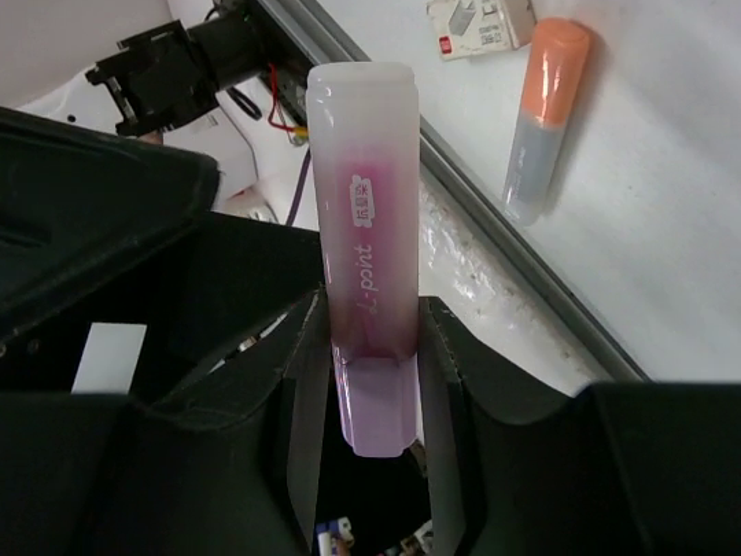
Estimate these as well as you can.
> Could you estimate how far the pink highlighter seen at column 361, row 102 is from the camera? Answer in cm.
10.5 cm from the camera.
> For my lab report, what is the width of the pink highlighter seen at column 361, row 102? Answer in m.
About 0.022 m, judging by the image.
